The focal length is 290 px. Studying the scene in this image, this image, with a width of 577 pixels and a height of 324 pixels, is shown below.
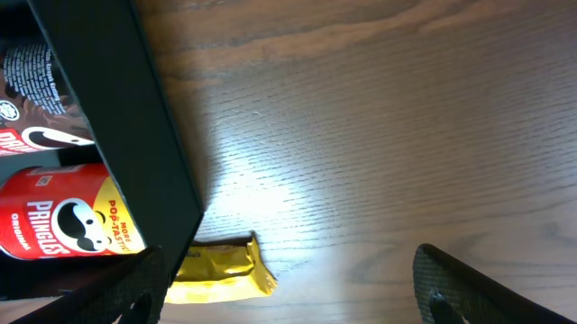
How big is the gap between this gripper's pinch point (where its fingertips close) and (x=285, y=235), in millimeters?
176

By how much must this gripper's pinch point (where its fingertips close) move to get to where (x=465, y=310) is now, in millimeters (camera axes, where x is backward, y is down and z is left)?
(26, 1, -43)

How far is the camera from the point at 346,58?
0.198 meters

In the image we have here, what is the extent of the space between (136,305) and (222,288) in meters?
0.187

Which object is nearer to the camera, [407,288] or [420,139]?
[420,139]

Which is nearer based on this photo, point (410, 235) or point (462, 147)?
point (462, 147)

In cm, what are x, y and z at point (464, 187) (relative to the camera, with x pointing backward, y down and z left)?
(-23.9, 2.2, -14.7)

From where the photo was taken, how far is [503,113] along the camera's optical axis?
0.211 metres

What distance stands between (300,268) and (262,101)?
16.8 centimetres

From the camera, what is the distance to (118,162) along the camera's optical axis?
0.157 metres

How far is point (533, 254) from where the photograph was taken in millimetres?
267

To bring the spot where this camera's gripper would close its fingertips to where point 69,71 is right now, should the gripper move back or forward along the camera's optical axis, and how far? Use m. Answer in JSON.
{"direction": "forward", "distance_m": 0.037}

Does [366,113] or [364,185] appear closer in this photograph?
[366,113]

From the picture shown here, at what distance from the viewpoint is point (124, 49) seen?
173mm

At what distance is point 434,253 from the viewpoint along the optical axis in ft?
0.276

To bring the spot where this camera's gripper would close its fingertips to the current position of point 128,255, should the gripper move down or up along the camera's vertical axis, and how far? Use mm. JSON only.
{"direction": "down", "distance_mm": 33}

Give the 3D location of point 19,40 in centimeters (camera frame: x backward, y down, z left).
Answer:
(-15.0, -6.2, 13.8)

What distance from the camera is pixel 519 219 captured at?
0.822 feet

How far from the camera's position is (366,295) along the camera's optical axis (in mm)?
298

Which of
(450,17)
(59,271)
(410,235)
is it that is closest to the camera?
(450,17)

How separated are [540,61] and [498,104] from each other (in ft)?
0.115

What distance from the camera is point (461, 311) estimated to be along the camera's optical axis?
0.071 meters

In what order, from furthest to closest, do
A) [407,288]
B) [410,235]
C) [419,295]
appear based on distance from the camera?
[407,288] → [410,235] → [419,295]

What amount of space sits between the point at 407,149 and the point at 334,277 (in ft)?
0.482

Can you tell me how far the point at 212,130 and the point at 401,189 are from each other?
160mm

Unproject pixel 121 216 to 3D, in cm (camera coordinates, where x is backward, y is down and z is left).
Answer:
(-17.8, 3.4, 10.1)

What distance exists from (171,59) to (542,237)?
1.124ft
